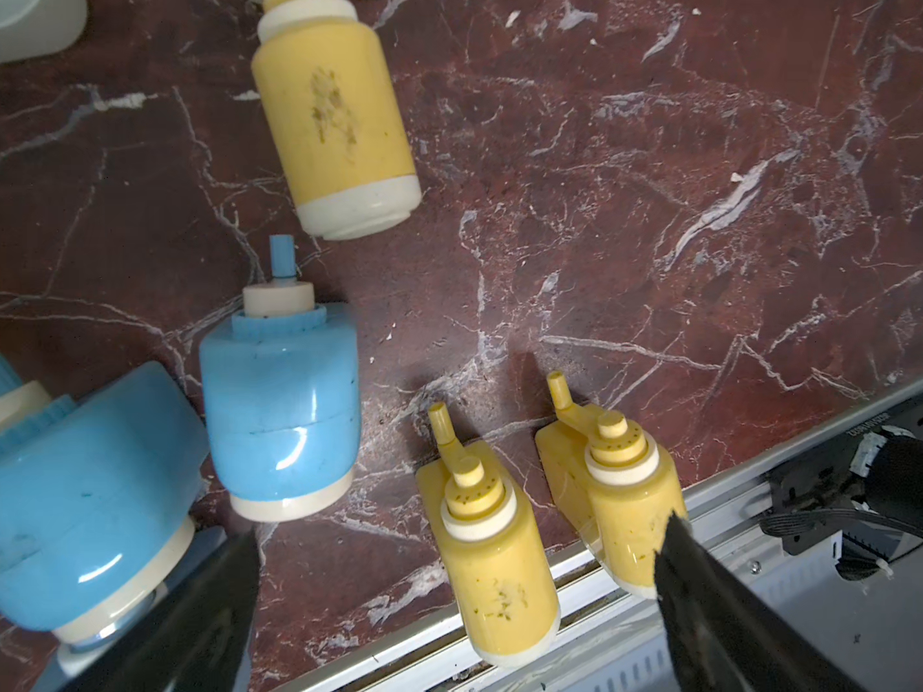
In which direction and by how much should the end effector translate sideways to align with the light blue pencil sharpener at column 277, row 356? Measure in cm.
Maybe 6.0 centimetres left.
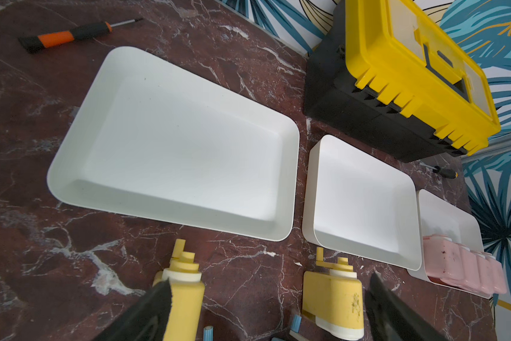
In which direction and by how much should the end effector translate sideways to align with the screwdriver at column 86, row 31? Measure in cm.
Maybe 23.2 centimetres left.
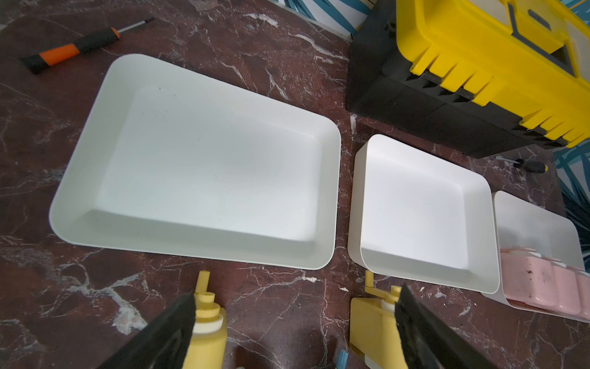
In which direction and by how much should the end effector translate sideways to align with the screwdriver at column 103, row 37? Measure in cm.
Maybe 22.4 centimetres left.
